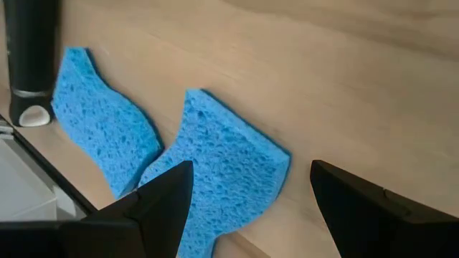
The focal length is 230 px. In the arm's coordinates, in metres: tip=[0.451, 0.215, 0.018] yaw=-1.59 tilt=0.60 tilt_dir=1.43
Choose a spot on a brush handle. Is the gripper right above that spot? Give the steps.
Brush handle: pixel (32, 58)
Going straight down, the gripper lands at: (257, 166)
Offset right in the image ≈ -0.203 m
Offset up in the image ≈ 0.051 m
Image right, in the arm's axes = (cos(yaw), sin(yaw)) = (cos(-1.59), sin(-1.59)) = (-0.019, -1.000)
Image up, in the arm's axes = (-sin(yaw), cos(yaw)) = (1.000, -0.019)
Move = offset right · image right + offset up · image up = -0.203 · (-0.019, -1.000) + 0.051 · (1.000, -0.019) = (0.055, 0.202) m
Target = tip + move = (0.451, 0.215) + (0.055, 0.202) = (0.506, 0.417) m
Length of the move = √(0.055² + 0.202²) = 0.209 m
Lined up (within 0.02 m)? 0.209 ≥ 0.02, so no
